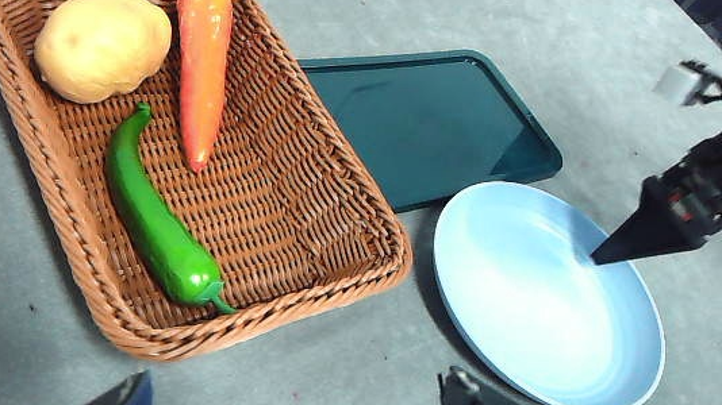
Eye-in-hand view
Fill the blank with left or right so the sentence is correct for the camera view: 'The gripper is not to the ___ of the potato.'
left
Before grasping, the arm should get the potato into the image centre. Should the camera yaw right or left?
left
Compared with panning right, does panning the camera left carry more or less chance of the carrot blocking the middle of the view?
more
